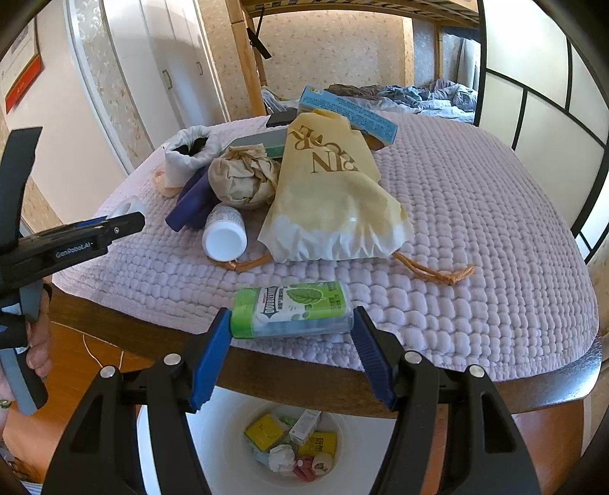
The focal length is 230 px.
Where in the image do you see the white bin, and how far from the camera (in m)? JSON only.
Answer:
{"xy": [228, 427], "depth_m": 0.310}

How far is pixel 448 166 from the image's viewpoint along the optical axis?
0.710ft

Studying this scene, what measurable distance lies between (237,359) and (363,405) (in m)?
0.080

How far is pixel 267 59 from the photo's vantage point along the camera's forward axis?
1.820 metres

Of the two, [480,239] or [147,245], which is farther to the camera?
[147,245]

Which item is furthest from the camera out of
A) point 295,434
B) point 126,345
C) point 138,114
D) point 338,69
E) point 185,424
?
point 338,69

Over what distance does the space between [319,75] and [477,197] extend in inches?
103.97

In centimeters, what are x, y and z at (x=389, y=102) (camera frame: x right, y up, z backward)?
(70.2, 112.0, -132.9)

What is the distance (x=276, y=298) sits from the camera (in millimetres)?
118

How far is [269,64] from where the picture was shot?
1.861 m

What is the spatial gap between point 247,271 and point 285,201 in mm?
57

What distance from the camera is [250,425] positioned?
35.5cm

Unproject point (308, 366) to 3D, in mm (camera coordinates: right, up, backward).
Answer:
(9, -63, -123)

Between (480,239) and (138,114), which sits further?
(138,114)

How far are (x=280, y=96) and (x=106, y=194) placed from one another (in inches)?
87.24

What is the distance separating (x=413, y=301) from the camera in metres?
0.131

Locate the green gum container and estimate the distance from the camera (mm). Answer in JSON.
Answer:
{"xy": [291, 310], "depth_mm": 111}

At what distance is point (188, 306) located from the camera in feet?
0.514

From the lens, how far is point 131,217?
0.558ft
